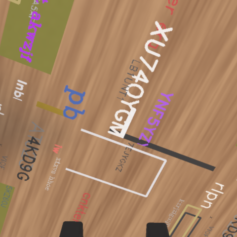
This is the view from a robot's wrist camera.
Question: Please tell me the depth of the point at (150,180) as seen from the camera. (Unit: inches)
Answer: approx. 8.6 in

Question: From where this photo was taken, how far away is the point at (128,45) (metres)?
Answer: approx. 0.178 m

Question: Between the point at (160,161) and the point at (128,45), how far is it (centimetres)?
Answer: approx. 9.1 cm

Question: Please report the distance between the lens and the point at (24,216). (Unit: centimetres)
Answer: approx. 23.1 cm

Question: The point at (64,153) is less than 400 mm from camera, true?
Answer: yes

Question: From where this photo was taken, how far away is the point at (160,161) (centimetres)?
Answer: approx. 21.1 cm

